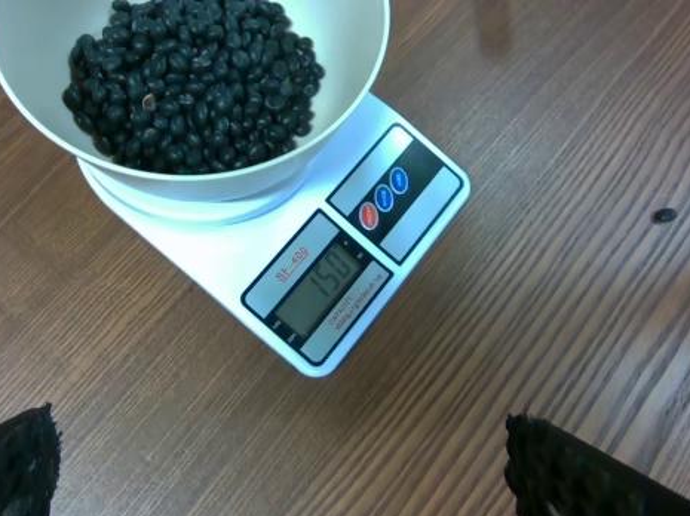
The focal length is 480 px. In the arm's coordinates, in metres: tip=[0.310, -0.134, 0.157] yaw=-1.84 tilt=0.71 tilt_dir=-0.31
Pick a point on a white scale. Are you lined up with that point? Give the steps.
White scale: at (303, 252)
Where the gripper would land if it went straight down: (278, 410)
Offset right in the image ≈ 0.011 m
Offset up in the image ≈ 0.084 m
Image right, in the arm's axes = (cos(yaw), sin(yaw)) = (cos(-1.84), sin(-1.84)) = (-0.266, -0.964)
Image up, in the arm's axes = (-sin(yaw), cos(yaw)) = (0.964, -0.266)
Move = offset right · image right + offset up · image up = 0.011 · (-0.266, -0.964) + 0.084 · (0.964, -0.266) = (0.078, -0.033) m
Goal = tip + move = (0.310, -0.134) + (0.078, -0.033) = (0.388, -0.167) m
Length of the move = √(0.078² + (-0.033)²) = 0.085 m
Lined up (within 0.02 m)? 0.085 ≥ 0.02, so no
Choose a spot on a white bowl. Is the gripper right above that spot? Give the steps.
White bowl: at (33, 28)
Where the gripper would land if it went straight down: (278, 410)
Offset right in the image ≈ -0.116 m
Offset up in the image ≈ 0.167 m
Image right, in the arm's axes = (cos(yaw), sin(yaw)) = (cos(-1.84), sin(-1.84)) = (-0.266, -0.964)
Image up, in the arm's axes = (-sin(yaw), cos(yaw)) = (0.964, -0.266)
Move = offset right · image right + offset up · image up = -0.116 · (-0.266, -0.964) + 0.167 · (0.964, -0.266) = (0.192, 0.067) m
Goal = tip + move = (0.310, -0.134) + (0.192, 0.067) = (0.502, -0.067) m
Length of the move = √(0.192² + 0.067²) = 0.203 m
Lined up (within 0.02 m)? 0.203 ≥ 0.02, so no
